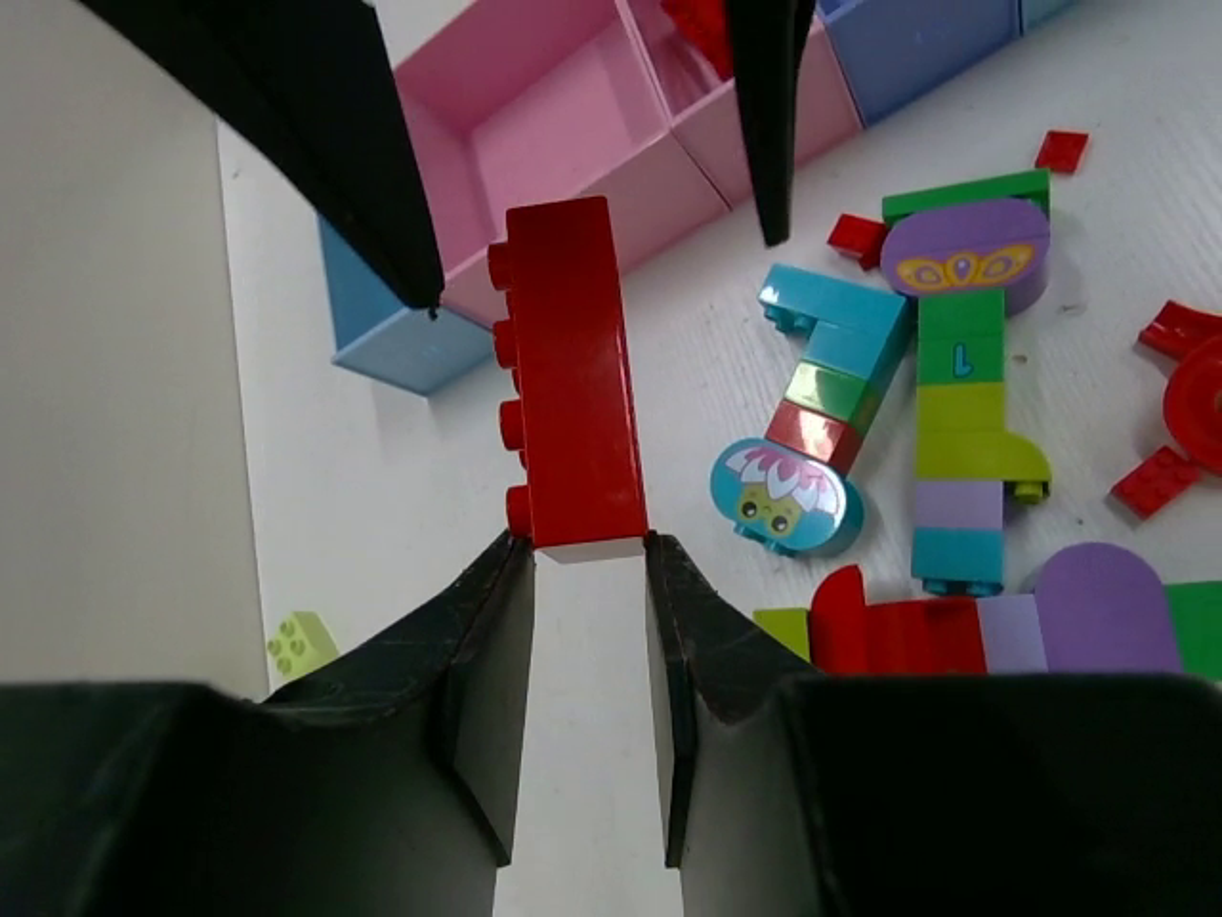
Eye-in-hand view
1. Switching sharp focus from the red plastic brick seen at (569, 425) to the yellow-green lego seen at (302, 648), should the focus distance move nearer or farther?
farther
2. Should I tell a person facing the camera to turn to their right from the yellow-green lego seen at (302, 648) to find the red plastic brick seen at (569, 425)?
no
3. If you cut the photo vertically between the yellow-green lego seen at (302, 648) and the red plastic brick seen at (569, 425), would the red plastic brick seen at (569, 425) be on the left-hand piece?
no
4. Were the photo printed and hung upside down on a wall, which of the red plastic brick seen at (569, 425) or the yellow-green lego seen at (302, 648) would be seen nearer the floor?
the red plastic brick
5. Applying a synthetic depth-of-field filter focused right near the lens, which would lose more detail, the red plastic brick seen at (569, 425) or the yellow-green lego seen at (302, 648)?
the yellow-green lego
